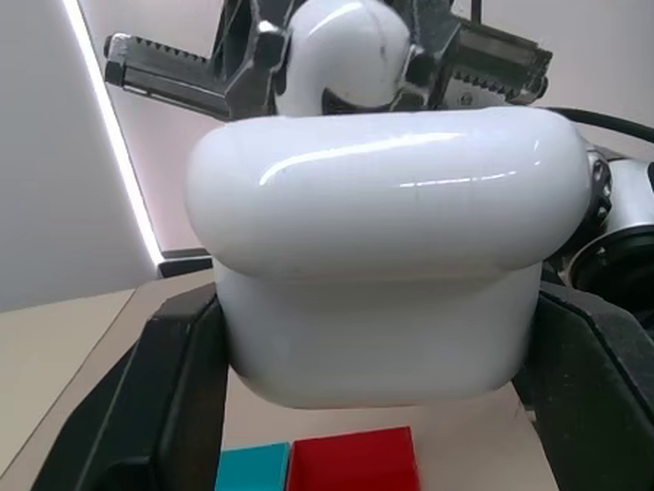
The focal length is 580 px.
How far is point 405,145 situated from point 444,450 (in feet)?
1.02

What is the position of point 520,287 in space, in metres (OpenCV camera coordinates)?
(0.028, 0.006, 0.083)

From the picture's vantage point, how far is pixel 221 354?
0.296 ft

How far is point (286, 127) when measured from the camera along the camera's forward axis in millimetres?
75

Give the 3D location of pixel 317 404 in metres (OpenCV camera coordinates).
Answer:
(-0.002, 0.026, 0.094)

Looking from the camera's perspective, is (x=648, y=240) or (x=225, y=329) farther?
(x=648, y=240)

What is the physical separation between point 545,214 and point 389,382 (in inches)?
1.43

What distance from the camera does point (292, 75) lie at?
107mm

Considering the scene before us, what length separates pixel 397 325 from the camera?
86mm

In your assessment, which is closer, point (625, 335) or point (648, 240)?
point (625, 335)

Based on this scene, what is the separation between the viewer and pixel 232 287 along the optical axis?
0.09 m

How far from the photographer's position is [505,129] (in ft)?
0.24

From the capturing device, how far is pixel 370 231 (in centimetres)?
7.1

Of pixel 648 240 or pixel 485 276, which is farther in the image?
pixel 648 240

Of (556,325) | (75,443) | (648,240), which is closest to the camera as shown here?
(75,443)

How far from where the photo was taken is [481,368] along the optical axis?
89 millimetres

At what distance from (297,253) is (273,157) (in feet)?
0.04

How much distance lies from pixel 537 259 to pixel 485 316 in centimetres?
1.3

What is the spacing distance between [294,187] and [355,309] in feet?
0.07

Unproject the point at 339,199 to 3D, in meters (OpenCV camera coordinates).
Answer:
(0.002, -0.006, 0.071)

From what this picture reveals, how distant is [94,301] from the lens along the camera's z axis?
27.42 inches

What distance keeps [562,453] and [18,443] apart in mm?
464

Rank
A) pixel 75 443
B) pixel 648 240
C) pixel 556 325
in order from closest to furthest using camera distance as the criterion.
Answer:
pixel 75 443
pixel 556 325
pixel 648 240
